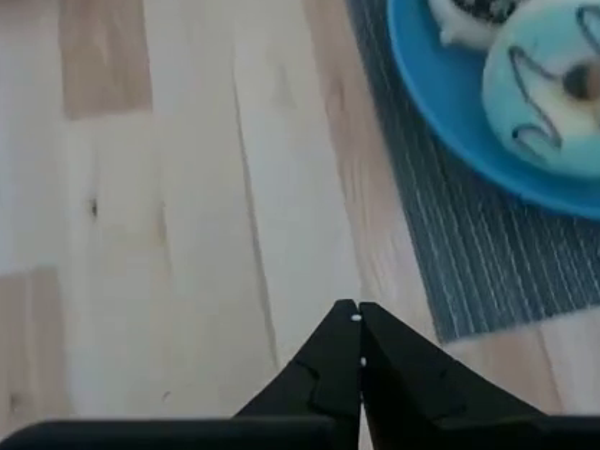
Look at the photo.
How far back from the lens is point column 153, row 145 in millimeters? 240 millimetres.
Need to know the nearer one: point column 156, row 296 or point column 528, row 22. Point column 528, row 22.
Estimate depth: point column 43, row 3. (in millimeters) 263 millimetres.
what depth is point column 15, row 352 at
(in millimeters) 214 millimetres.
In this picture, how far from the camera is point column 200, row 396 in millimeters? 208 millimetres.
